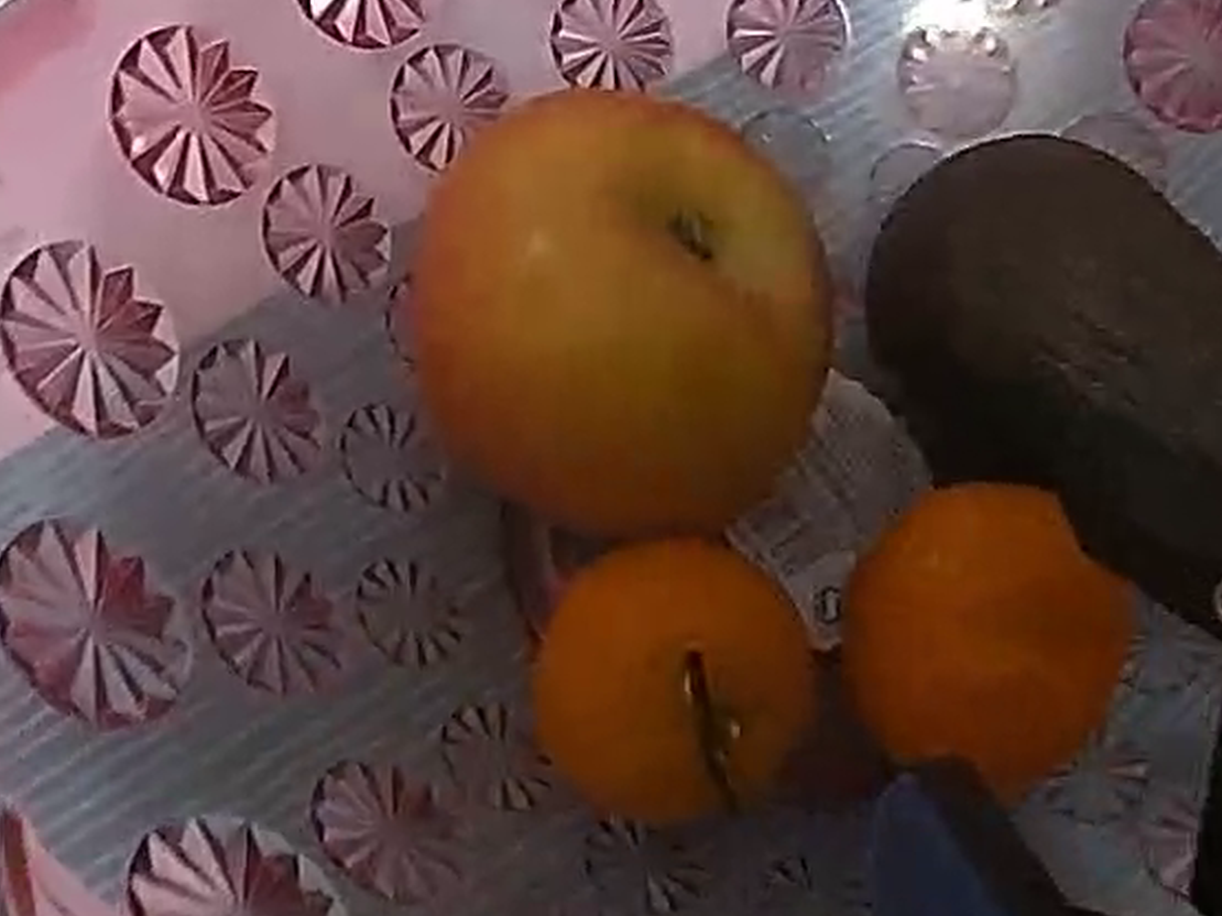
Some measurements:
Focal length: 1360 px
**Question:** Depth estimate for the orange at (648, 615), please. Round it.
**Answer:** around 0.17 m

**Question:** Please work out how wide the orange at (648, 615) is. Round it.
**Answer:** around 0.04 m

